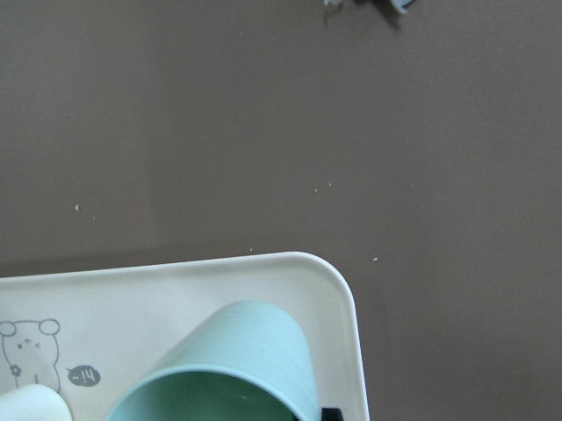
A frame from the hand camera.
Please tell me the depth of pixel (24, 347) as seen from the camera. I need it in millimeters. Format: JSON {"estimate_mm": 309}
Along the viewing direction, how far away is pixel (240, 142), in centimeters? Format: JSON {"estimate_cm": 25.4}
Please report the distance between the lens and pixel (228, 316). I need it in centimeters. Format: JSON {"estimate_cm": 21.9}
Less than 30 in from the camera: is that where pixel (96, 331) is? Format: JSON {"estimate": true}
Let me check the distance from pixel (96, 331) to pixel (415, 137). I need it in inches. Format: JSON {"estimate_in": 9.9}
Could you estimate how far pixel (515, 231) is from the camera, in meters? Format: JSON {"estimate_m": 0.218}
